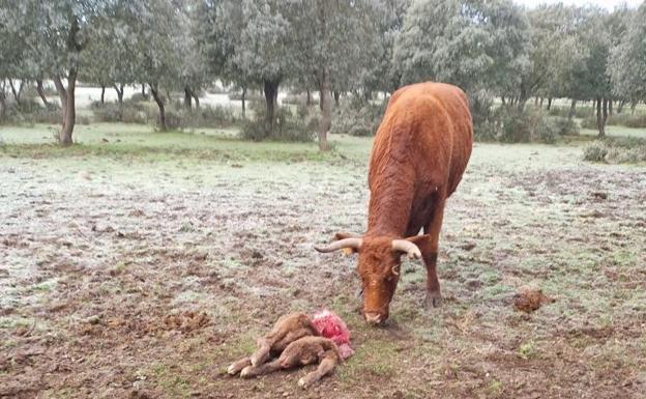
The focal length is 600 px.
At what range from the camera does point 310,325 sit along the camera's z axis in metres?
4.15

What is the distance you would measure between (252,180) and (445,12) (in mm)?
15336

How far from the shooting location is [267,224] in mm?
8047

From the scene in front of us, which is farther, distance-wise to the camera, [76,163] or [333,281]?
[76,163]

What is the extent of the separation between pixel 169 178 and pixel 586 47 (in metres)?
22.4

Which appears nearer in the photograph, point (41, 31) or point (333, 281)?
point (333, 281)

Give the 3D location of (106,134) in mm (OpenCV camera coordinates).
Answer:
(-8548, -2571, 23453)

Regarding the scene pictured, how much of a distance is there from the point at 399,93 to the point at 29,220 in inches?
198

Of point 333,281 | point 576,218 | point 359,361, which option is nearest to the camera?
point 359,361

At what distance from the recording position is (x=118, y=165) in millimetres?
13875

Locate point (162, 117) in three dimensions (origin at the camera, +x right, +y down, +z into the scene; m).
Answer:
(-6.88, -3.49, 25.42)

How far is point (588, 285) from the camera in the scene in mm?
5621

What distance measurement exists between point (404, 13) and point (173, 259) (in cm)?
2311

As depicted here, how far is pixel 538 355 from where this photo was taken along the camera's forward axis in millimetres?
4145

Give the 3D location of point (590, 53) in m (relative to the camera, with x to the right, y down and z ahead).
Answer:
(12.41, -6.77, 27.59)

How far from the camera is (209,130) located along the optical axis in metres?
27.7

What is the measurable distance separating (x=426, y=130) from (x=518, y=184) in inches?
314

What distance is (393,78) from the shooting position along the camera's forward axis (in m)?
26.8

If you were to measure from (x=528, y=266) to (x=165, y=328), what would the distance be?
3.79 metres

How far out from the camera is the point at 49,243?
6727mm

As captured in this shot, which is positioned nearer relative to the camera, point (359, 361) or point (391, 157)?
point (359, 361)

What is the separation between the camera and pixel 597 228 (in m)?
8.02

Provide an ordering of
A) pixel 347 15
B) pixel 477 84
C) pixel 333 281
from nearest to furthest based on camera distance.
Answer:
pixel 333 281 < pixel 347 15 < pixel 477 84
